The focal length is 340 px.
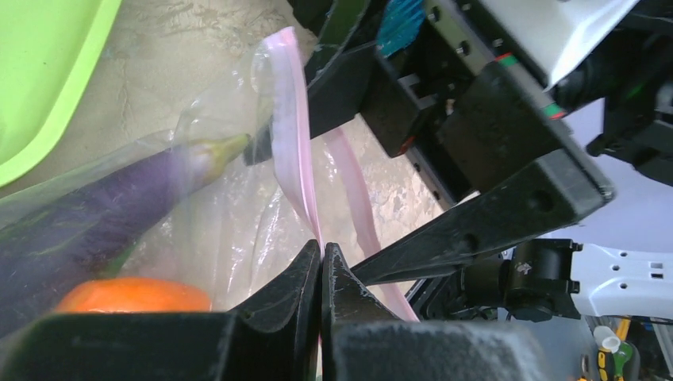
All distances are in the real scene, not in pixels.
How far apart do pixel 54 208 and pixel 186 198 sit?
84 mm

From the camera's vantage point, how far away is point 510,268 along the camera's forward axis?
409 millimetres

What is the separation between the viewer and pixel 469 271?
1.507 ft

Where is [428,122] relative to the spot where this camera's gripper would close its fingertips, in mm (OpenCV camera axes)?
(54, -61, 33)

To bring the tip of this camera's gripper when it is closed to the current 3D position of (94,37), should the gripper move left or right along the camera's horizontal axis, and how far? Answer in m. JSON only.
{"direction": "left", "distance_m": 0.131}

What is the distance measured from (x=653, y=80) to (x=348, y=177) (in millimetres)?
268

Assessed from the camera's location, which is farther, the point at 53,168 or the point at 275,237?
the point at 275,237

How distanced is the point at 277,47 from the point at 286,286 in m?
0.133

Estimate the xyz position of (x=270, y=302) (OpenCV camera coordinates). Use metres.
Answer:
(-0.017, 0.026, 0.081)

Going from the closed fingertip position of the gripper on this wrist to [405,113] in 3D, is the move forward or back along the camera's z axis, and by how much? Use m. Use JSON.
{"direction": "forward", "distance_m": 0.030}

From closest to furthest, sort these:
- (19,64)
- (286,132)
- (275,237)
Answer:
(286,132) < (19,64) < (275,237)

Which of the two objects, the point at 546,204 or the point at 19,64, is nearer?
the point at 546,204

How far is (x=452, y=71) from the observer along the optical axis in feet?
0.515

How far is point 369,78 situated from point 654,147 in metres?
0.148

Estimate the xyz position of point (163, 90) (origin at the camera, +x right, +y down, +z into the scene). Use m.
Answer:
(-0.148, -0.085, 0.285)

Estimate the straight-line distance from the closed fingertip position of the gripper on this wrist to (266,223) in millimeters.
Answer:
192

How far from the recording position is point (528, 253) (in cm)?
39.3

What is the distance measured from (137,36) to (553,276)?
0.459 m

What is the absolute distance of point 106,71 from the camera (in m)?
0.262

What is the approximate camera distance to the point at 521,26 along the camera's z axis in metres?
0.122

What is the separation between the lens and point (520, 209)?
0.117 m

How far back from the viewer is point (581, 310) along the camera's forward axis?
1.149ft

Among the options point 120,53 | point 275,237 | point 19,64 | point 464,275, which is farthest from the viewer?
point 464,275

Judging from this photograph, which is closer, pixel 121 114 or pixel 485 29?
pixel 485 29

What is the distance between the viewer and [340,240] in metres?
0.372

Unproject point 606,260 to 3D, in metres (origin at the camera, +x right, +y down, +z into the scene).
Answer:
(0.269, 0.069, 0.343)

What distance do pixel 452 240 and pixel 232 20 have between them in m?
0.313
